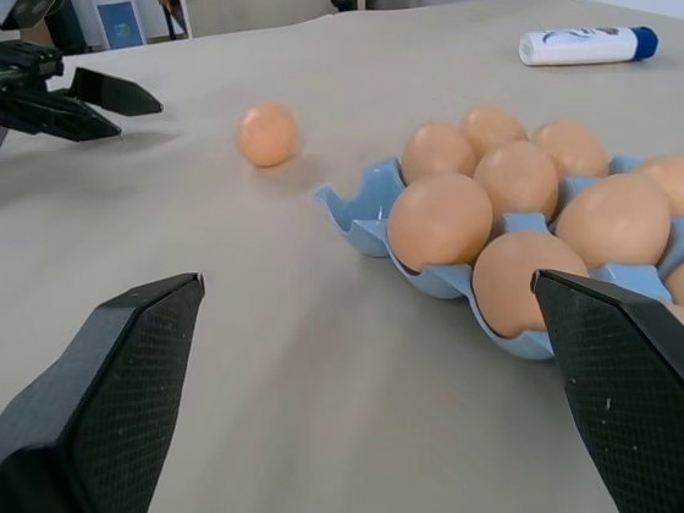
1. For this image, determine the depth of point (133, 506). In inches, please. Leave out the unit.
3
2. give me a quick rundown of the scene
A light-coloured tabletop has a blue tray of brown eggs on the right, with one more egg sitting on the table outside it. A white tube with a blue cap lies at the back right. Black gripper jaws show at the bottom corners, and another black gripper pokes in at the upper left.
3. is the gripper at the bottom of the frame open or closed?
It's open, with its two jaws spread wide apart.
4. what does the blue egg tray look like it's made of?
Glossy material, maybe ceramic or plastic
